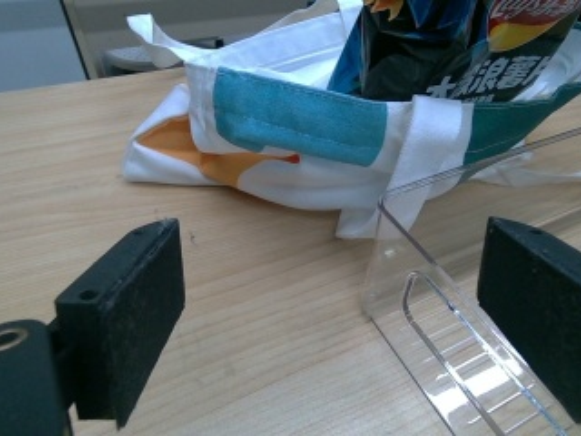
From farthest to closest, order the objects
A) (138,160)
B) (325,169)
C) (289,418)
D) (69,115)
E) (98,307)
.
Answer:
(69,115), (138,160), (325,169), (289,418), (98,307)

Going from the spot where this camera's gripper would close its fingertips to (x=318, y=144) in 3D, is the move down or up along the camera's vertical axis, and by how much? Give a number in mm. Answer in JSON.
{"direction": "up", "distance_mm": 45}

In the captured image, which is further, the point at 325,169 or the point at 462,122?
the point at 325,169

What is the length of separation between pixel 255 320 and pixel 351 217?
0.280ft

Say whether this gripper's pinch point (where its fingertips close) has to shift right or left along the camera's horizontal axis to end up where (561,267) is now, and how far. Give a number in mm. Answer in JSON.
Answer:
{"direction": "right", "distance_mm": 42}

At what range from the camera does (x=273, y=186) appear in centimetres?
25.7

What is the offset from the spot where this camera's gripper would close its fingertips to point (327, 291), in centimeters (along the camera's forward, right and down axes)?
(12.4, 1.3, 3.7)

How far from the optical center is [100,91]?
0.436m

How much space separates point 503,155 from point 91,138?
0.336m

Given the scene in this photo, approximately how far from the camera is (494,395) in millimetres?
191

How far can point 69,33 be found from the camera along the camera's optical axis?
1166mm

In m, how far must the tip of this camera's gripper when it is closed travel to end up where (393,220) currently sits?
0.066

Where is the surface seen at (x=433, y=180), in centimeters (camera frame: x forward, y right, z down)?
(19.2, 6.9, -1.8)

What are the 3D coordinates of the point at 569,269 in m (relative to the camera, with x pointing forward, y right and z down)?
(0.073, 0.052, 0.010)

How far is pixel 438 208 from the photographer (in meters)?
0.286

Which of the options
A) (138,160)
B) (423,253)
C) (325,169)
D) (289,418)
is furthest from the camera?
(138,160)

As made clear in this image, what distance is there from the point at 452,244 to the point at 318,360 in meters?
0.128

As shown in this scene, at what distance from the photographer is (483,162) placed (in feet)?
0.680

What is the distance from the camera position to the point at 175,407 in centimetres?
18.6

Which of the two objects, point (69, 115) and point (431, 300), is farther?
point (69, 115)

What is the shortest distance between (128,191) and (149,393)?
167 mm

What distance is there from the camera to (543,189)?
0.313 m

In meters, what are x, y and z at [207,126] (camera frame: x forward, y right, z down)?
(0.228, -0.048, -0.053)

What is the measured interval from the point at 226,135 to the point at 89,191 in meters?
0.153

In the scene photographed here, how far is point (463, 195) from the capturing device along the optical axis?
29.4cm

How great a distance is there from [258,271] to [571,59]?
26.7 centimetres

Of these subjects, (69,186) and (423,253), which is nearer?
(423,253)
